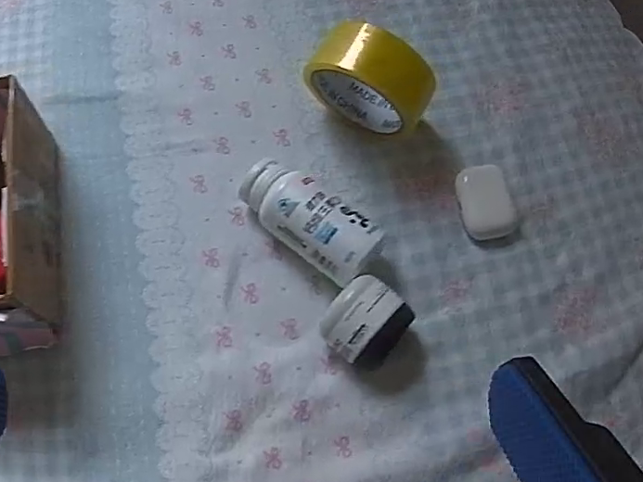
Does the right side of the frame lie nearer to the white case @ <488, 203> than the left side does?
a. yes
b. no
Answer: a.
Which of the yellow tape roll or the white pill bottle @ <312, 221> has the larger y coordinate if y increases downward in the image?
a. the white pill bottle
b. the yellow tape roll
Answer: a.
